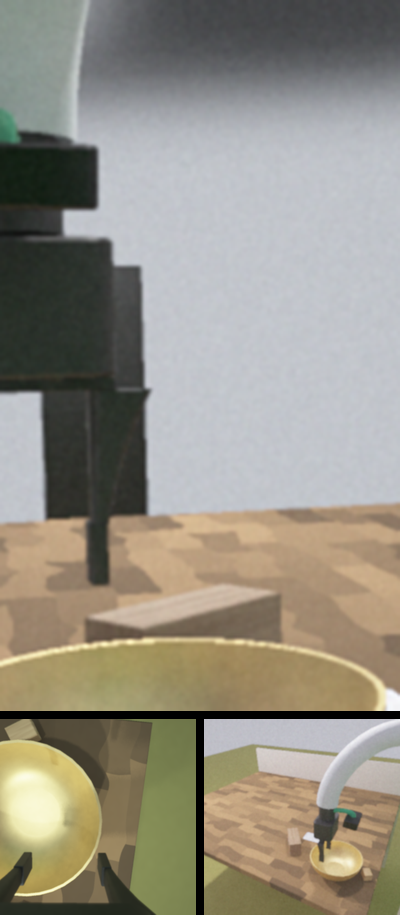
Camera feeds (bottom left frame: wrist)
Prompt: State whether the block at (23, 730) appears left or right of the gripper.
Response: left

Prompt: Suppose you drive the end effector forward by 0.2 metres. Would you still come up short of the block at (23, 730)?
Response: no

